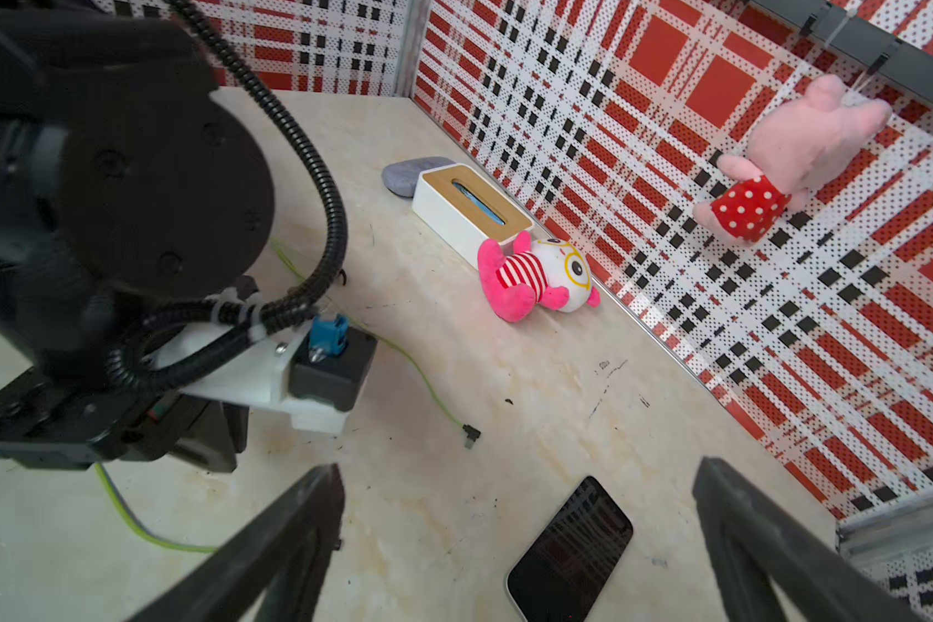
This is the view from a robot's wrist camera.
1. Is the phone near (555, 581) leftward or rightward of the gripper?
right
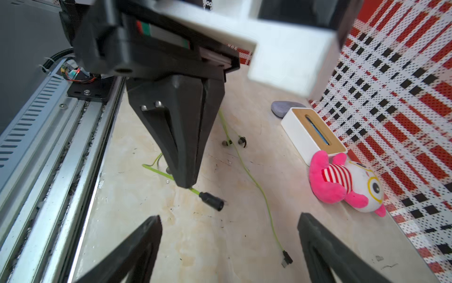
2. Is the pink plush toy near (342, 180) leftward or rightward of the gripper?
right
